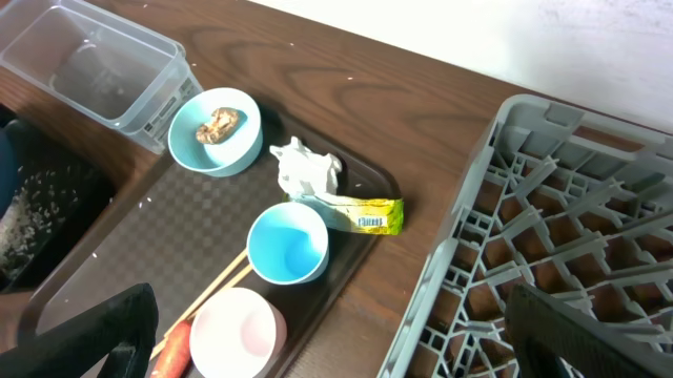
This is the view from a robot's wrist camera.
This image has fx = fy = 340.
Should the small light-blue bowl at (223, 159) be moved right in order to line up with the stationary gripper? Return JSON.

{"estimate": true}

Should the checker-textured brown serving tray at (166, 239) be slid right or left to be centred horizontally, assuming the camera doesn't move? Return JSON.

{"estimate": "right"}

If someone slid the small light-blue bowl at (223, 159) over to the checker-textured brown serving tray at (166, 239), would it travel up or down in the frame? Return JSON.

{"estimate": "down"}

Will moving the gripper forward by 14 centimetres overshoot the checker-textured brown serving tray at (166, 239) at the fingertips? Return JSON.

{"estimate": false}

